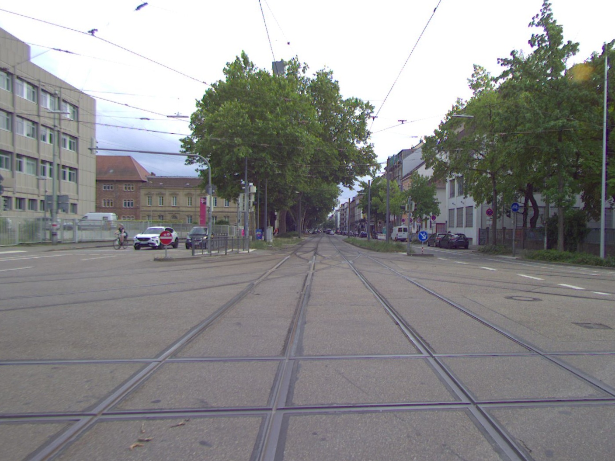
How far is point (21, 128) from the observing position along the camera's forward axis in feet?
186

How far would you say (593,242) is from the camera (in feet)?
89.7

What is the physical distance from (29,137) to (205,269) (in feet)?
182

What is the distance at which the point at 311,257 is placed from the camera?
2201 cm

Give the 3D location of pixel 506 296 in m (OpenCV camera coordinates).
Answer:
(4.45, 1.42, 9.51)

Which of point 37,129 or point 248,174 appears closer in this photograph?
point 248,174

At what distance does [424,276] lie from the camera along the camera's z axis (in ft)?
43.9

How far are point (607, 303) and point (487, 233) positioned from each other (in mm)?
38286

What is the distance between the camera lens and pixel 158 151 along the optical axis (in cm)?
2478

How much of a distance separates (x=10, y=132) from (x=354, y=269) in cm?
5574

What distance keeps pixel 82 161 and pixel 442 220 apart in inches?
2231

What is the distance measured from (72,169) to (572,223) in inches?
2655

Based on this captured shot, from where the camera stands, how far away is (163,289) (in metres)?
10.3

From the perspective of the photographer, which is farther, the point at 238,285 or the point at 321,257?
the point at 321,257

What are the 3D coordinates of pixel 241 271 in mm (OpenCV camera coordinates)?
(-2166, 1317, 14525)

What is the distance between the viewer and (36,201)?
5942 cm

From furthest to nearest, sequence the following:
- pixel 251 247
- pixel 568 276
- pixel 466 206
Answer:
pixel 466 206
pixel 251 247
pixel 568 276

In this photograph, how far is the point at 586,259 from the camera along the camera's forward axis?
824 inches

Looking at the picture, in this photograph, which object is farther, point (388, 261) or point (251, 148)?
point (251, 148)

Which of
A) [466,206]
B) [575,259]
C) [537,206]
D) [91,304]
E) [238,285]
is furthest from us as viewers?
[466,206]

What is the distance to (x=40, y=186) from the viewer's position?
60.0m

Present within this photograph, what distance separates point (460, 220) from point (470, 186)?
492 inches

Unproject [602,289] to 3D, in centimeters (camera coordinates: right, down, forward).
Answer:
(759, 146, 1086)
